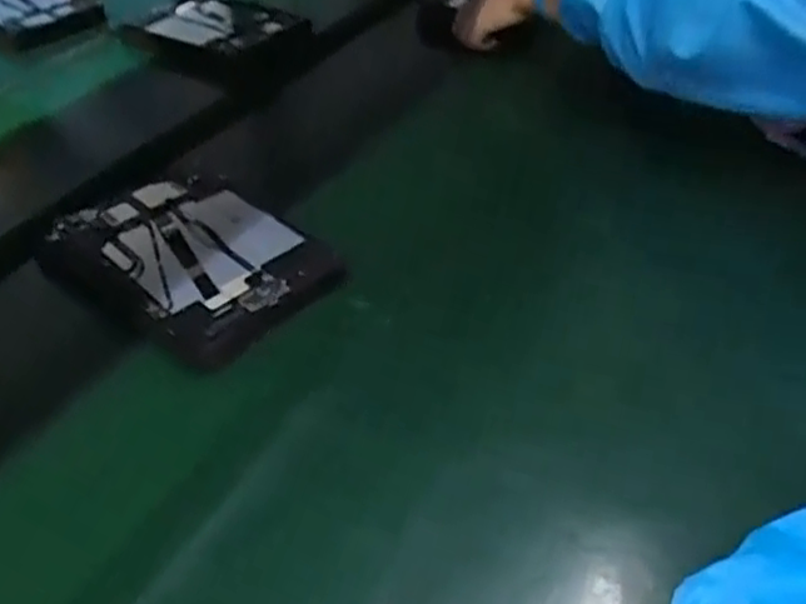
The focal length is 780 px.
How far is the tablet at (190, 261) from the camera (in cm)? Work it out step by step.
Endpoints: (37, 251), (346, 273)
Actual span ≈ 25.8 cm
Span in pixels = √((346 − 37)² + (273 − 251)²) = 310 px
Depth = focal length × actual span / span in pixels = 780 × 25.8 / 310 = 64.9 cm
